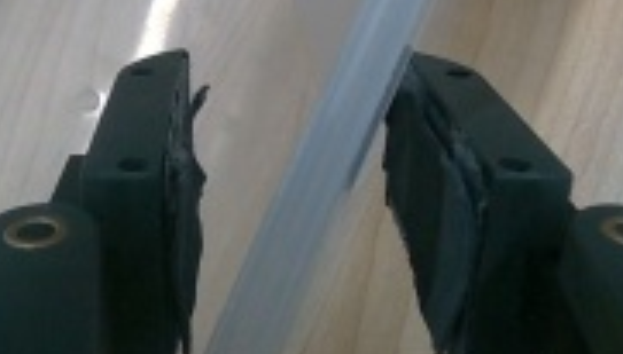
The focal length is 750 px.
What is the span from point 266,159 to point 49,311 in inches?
4.17

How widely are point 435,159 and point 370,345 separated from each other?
0.079 m

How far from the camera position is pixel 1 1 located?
0.181m

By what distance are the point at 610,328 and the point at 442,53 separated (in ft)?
0.361

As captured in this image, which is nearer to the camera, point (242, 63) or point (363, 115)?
point (363, 115)

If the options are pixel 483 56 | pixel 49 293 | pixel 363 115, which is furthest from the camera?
pixel 483 56

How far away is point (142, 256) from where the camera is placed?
0.260 ft

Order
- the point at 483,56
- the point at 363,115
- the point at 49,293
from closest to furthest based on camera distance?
the point at 49,293
the point at 363,115
the point at 483,56

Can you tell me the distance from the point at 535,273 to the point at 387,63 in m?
0.029

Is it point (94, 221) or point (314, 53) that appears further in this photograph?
point (314, 53)

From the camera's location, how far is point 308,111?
16.9cm

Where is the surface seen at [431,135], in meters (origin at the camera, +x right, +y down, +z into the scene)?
(0.014, -0.005, 0.091)

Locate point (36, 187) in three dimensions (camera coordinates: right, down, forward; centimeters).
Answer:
(-6.5, 0.2, 17.1)

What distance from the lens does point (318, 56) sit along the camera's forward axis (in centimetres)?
17.2

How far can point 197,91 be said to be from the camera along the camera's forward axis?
17.1 cm

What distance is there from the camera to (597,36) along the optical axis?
0.168 m

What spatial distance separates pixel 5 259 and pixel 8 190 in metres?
0.111

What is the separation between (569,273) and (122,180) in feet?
0.151

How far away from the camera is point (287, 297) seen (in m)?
0.087

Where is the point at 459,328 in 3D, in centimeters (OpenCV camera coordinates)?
(1.6, 1.7, 8.6)

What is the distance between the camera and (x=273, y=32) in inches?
6.85

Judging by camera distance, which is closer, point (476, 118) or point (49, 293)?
point (49, 293)

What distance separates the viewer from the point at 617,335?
0.067 m
